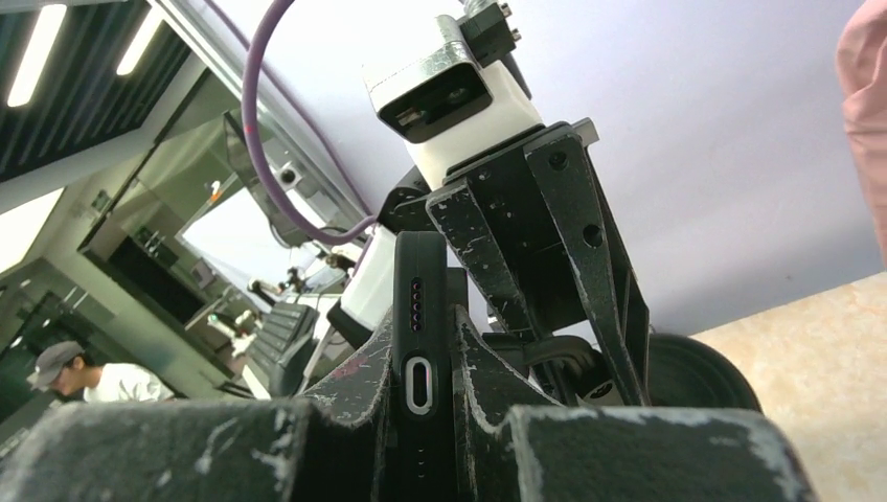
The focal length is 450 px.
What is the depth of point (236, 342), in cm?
306.3
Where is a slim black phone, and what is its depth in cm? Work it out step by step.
Position in the image: (419, 361)
Edge pixels: (392, 367), (451, 365)
Size in the image = √((451 - 392)² + (367 - 365)²) = 59 px
True size ≈ 1.2 cm
Depth = focal length × true size / size in the image = 450 × 1.2 / 59 = 9.2 cm
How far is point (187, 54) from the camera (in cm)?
384.4
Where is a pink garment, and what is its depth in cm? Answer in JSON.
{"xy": [863, 37], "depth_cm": 31.0}
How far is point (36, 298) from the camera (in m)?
4.164
